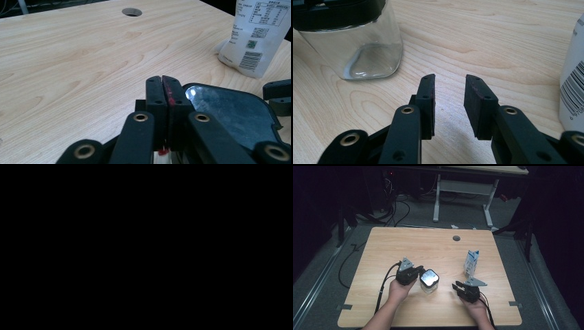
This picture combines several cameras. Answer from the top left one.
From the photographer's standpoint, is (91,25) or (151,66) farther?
(91,25)

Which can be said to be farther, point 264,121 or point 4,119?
point 4,119

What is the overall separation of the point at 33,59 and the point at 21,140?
5.30 inches

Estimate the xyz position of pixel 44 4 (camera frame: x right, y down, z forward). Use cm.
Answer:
(-82.5, -63.4, 138.1)

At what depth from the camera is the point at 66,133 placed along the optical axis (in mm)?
187

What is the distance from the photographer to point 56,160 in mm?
167

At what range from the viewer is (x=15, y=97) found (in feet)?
0.688

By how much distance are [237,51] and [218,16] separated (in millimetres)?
233

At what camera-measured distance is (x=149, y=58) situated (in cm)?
29.7

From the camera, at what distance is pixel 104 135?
7.53 inches

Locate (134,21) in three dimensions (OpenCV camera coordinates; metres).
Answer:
(-0.026, -0.138, 0.388)

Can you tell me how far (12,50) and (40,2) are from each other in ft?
4.564

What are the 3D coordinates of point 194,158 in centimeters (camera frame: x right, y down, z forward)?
(1.9, 3.0, 6.8)

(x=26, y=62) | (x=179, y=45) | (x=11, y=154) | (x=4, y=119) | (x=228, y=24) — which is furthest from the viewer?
(x=228, y=24)

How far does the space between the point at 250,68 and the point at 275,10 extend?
3.61 inches

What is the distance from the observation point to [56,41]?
0.981ft

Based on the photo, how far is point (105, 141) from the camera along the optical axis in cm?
18.6

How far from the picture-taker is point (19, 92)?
21.7 centimetres

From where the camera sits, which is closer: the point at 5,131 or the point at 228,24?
the point at 5,131

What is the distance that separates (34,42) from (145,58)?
191 mm

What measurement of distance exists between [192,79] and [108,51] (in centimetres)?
15.0

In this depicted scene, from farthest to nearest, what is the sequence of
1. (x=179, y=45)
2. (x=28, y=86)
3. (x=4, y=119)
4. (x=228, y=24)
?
(x=228, y=24) → (x=179, y=45) → (x=28, y=86) → (x=4, y=119)

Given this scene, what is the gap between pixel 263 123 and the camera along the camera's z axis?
0.321 feet
